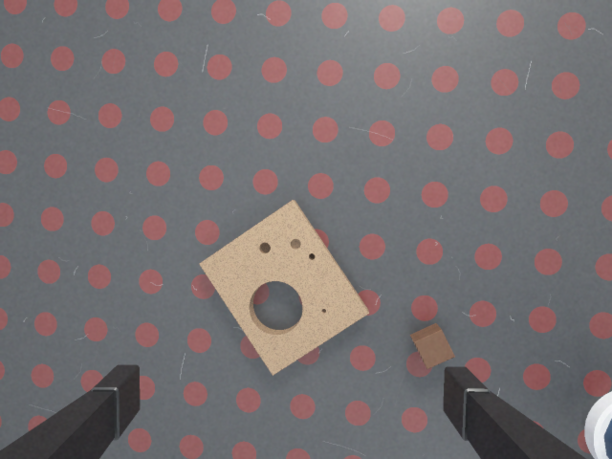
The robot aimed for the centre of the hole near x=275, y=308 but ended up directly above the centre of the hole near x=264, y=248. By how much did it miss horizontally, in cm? approximately 6.2 centimeters
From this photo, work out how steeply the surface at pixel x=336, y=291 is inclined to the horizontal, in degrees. approximately 0 degrees
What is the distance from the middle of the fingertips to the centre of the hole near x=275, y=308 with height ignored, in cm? approximately 6.6 centimeters
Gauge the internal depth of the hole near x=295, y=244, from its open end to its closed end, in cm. approximately 0.5 centimeters
